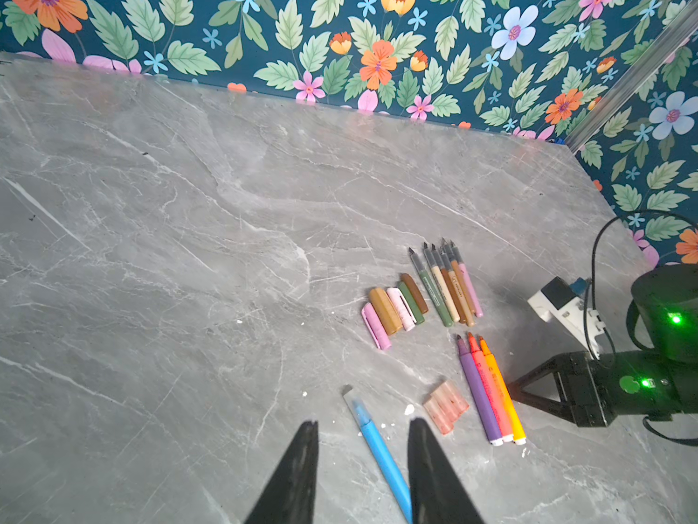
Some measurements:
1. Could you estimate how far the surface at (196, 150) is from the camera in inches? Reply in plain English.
Roughly 18.6 inches from the viewpoint.
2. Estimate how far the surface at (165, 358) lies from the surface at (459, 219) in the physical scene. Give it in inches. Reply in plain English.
Looks like 18.3 inches.
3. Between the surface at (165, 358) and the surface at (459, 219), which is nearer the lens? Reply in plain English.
The surface at (165, 358), by the look of it.
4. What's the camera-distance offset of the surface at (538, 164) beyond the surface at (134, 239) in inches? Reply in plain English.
It's 13.2 inches deeper.
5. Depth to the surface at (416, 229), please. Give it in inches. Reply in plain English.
About 19.7 inches from the camera.
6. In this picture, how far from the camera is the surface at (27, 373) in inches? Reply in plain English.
11.6 inches from the camera.
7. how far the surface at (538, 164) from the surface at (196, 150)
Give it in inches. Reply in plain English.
Around 28.3 inches.
